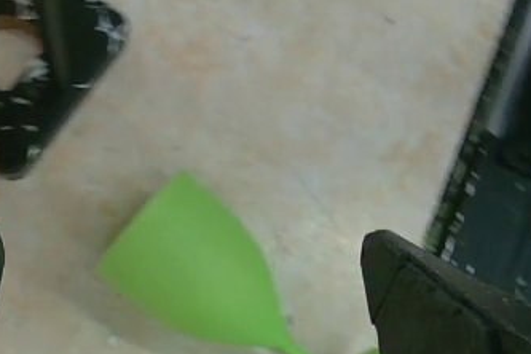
- What direction, left or right, puts the gripper in line with the green stem? Answer in JSON.
- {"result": "right"}
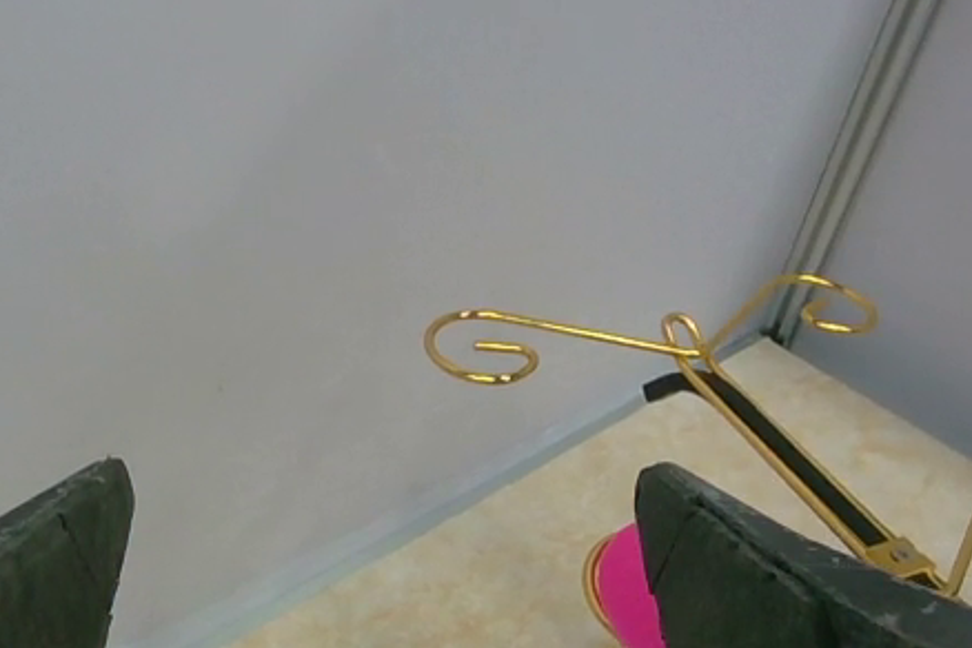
- What direction, left or right, puts the gripper in line with the gold rack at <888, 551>? Answer in JSON.
- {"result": "right"}
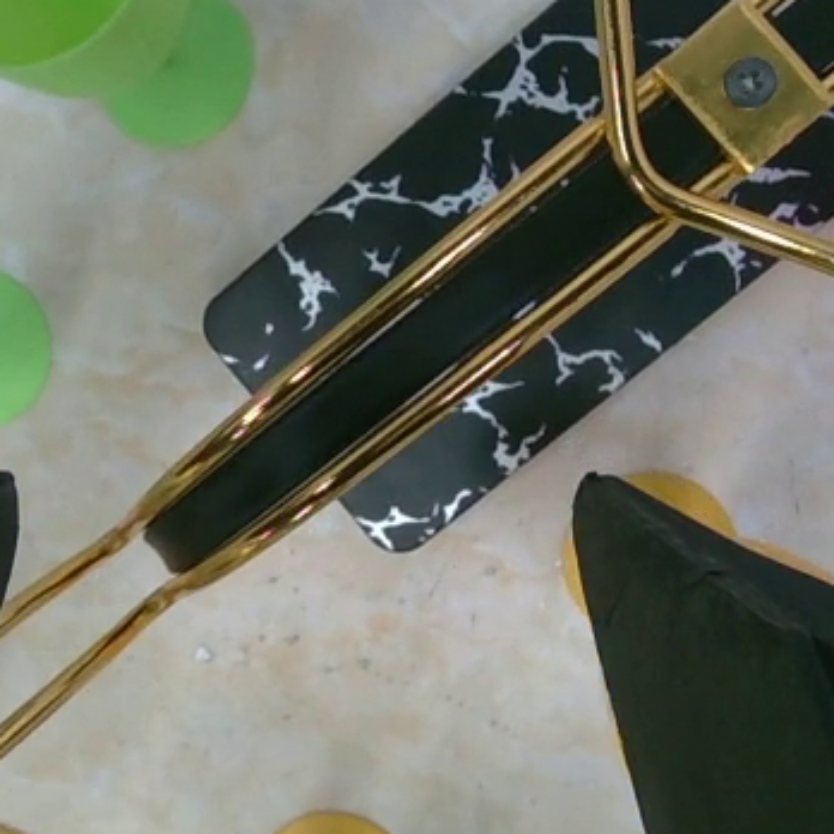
- What direction, left or right, puts the gripper in line with the gold rack at <753, 137>? Answer in JSON.
- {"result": "right"}
